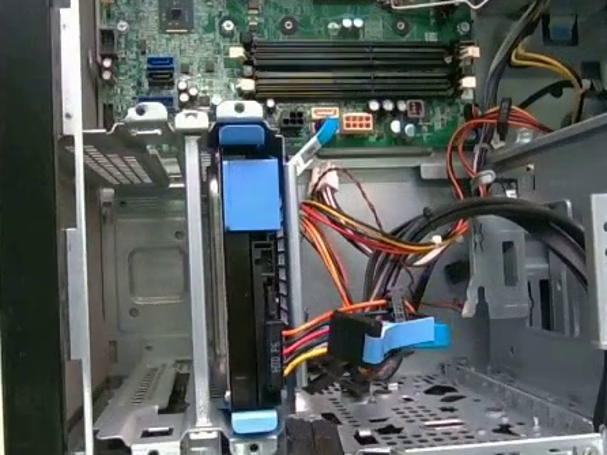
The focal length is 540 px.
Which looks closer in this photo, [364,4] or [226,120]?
[226,120]

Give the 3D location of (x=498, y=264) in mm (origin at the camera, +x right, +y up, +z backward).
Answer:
(113, -22, -321)

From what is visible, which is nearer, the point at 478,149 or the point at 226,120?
the point at 226,120

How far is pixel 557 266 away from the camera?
1.206 ft

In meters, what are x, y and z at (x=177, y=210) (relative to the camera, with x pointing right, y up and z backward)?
(-0.082, 0.011, -0.346)

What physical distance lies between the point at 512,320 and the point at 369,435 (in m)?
0.146

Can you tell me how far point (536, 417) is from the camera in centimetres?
25.2

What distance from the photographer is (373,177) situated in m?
0.367

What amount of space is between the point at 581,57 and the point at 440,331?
0.988ft

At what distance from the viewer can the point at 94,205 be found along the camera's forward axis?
0.320m

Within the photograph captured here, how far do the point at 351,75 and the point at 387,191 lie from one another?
0.080 metres

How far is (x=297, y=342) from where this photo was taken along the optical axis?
0.651 feet

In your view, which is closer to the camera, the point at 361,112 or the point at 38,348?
the point at 38,348

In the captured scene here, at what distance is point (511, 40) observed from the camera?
1.191 ft

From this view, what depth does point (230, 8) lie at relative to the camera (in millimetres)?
346

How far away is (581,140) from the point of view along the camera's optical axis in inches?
10.67

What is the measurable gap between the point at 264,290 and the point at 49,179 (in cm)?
8.5

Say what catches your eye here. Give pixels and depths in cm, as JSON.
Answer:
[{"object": "grey metal bay rail", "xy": [196, 300], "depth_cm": 19.7}, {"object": "disk", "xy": [247, 300], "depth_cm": 20.2}]
